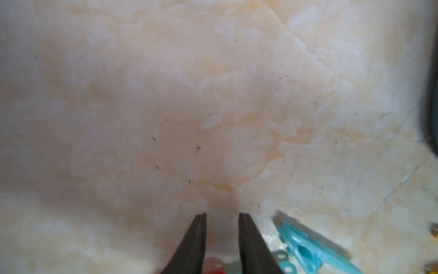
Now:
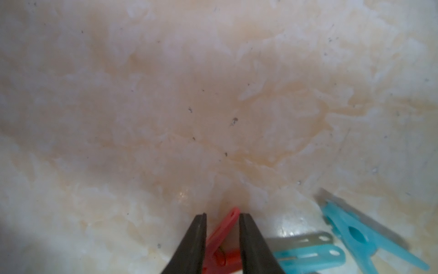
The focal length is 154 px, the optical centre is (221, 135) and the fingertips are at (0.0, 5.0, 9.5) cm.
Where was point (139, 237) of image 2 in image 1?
[99, 272]
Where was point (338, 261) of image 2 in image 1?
out of view
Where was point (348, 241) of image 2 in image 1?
[299, 258]
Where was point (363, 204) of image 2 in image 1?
[312, 222]
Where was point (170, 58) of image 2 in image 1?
[133, 88]
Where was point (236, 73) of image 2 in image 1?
[198, 104]
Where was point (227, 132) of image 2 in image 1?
[191, 160]
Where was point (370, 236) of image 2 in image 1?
[316, 252]
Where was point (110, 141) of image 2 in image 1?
[67, 172]
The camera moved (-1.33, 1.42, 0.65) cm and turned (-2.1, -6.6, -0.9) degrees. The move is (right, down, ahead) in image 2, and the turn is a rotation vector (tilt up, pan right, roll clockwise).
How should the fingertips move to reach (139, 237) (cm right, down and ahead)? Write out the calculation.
Match in image 1: (99, 272)
Lens distortion: small
Corrected for the turn = (99, 272) rotated by (2.1, 6.6, 0.9) degrees = (127, 251)
Parallax in y = 251 - 237 = 14 px
Pixels from centre = 251 - 135 = 116 px
Depth = (focal length * move down - pixels from centre * move ahead) / parallax = (154 * 1.42 - 116 * 0.65) / 14 = (218.68 - 75.4) / 14 = 143.28 / 14 = 10.2 cm
Right of the camera ≈ -5.4 cm
Down from the camera ≈ 6.3 cm
From the fingertips = (right, down, depth) - fingertips = (-5.4, 6.3, 10.2) - (0.0, 5.0, 9.5) = (-5.4, 1.3, 0.7) cm
Between the fingers? no
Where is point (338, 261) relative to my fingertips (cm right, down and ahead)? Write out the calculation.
Match in image 1: out of view, so can't triangulate
Estimated depth ≈ 9.0 cm
Right of the camera ≈ 6.8 cm
Down from the camera ≈ 6.9 cm
From the fingertips = (right, down, depth) - fingertips = (6.8, 6.9, 9.0) - (0.0, 5.0, 9.5) = (6.8, 1.9, -0.5) cm
Between the fingers? no
